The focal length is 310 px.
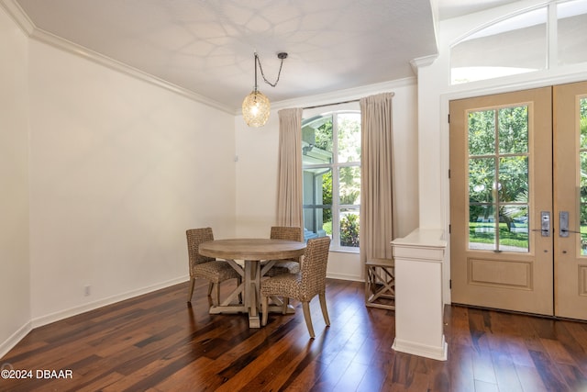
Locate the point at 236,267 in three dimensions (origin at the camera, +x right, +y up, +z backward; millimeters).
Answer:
(-609, -760, -3312)

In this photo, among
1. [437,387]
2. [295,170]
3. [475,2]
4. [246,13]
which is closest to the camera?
[437,387]

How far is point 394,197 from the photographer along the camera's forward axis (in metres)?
4.38

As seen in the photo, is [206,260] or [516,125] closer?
[516,125]

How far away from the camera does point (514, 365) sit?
229 centimetres

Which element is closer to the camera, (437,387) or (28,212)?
(437,387)

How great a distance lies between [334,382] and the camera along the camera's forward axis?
2088mm

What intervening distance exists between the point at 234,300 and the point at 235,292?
1.64 ft

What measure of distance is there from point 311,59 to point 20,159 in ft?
10.1

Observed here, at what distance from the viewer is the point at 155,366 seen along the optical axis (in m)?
2.30

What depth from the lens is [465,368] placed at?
225cm

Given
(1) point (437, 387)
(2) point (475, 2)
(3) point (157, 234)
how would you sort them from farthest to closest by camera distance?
(3) point (157, 234) > (2) point (475, 2) > (1) point (437, 387)

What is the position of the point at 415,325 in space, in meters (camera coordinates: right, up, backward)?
(0.96, -1.02, -2.46)

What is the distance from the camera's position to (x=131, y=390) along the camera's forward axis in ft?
6.58

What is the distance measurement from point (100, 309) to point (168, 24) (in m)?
3.08

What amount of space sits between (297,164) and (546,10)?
343cm

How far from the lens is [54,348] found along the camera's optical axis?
2.58 meters

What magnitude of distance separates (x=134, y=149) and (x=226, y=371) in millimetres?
2991

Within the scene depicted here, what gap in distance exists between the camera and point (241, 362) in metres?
2.35

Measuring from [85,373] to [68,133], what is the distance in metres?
2.37

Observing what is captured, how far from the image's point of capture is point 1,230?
2510mm

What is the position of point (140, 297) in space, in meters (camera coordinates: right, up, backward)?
(-1.92, -1.28, -3.91)

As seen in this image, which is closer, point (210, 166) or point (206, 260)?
point (206, 260)
